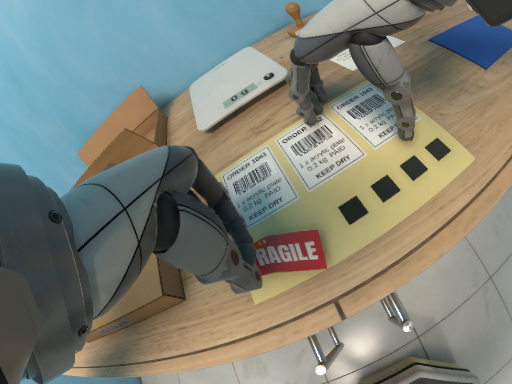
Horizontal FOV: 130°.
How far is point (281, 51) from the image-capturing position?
15.36 inches

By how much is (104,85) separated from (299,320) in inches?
23.66

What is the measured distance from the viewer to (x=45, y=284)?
0.028 metres

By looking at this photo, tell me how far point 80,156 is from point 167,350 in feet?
1.771

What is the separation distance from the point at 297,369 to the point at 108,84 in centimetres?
118.1

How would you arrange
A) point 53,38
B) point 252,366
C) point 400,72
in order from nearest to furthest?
point 400,72
point 53,38
point 252,366

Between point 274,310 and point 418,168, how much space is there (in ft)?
0.589

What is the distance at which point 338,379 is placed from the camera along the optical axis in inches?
25.19

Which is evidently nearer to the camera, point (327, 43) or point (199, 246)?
point (199, 246)

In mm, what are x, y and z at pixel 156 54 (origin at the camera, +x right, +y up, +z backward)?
(-230, 318, -420)

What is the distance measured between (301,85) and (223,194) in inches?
4.78

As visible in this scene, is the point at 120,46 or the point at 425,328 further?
the point at 425,328

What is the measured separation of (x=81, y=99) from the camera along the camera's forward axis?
0.414 metres

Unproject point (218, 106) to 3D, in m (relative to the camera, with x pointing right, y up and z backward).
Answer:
(-0.061, 0.138, -0.345)

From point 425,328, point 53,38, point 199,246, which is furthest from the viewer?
point 425,328

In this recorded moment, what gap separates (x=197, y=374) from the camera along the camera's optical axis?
2.920 feet

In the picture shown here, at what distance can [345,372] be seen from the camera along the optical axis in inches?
25.38

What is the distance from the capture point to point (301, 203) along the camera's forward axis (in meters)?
0.212

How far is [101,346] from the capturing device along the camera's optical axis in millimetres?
241

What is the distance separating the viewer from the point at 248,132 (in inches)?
11.92

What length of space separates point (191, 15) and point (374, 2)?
463 millimetres

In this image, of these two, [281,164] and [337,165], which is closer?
[337,165]

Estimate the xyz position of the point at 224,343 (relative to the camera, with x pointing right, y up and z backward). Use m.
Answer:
(-0.030, -0.142, -0.178)
